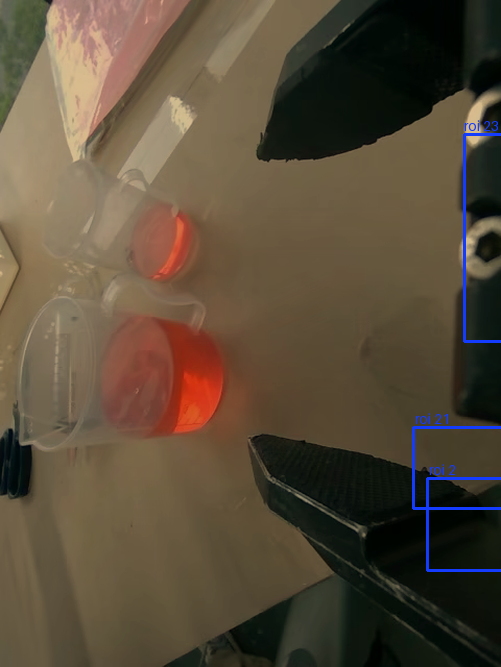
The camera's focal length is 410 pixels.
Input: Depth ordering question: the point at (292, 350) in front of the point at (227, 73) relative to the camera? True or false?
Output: true
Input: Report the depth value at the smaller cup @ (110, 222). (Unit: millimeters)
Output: The smaller cup @ (110, 222) sits about 290mm away.
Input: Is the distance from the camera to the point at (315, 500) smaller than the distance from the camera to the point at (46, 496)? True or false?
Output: true
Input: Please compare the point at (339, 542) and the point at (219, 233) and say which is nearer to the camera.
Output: That would be the point at (339, 542).
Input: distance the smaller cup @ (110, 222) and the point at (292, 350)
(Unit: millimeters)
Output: They're about 158mm apart.
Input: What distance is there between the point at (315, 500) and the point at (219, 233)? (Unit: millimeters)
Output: Best guess: 268mm.
